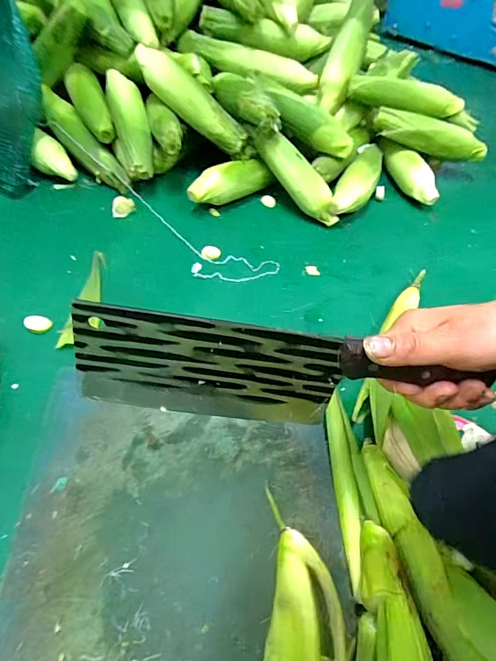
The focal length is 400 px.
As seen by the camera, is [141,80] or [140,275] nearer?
[140,275]

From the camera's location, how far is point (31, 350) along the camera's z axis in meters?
0.51

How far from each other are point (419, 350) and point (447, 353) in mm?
17

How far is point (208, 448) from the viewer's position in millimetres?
430

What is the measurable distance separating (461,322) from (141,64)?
67.8 centimetres

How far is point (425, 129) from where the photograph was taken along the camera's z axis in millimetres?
742

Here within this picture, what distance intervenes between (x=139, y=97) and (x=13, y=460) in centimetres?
62.2

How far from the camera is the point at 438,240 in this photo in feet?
2.29

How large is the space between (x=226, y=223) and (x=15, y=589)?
550mm

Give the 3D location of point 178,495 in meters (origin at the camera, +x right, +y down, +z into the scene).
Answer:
(-0.070, 0.167, 0.402)

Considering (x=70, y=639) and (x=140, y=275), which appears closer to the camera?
(x=70, y=639)

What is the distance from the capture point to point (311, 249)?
0.65 meters

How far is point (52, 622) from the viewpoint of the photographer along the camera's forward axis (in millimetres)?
334

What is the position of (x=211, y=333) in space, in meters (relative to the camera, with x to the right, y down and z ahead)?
(-0.024, 0.002, 0.265)

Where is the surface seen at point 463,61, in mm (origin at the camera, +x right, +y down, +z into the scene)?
(648, -811, 1195)

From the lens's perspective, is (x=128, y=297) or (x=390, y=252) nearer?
(x=128, y=297)

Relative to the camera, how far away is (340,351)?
0.28 meters

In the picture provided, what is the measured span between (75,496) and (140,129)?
0.55 metres

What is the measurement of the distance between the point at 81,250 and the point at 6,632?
46.6 centimetres

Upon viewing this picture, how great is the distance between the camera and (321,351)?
27.7 centimetres

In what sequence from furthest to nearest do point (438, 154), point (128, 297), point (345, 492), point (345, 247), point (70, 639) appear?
point (438, 154)
point (345, 247)
point (128, 297)
point (345, 492)
point (70, 639)

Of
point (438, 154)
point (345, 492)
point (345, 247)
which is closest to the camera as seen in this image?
point (345, 492)

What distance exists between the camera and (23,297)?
0.55 m
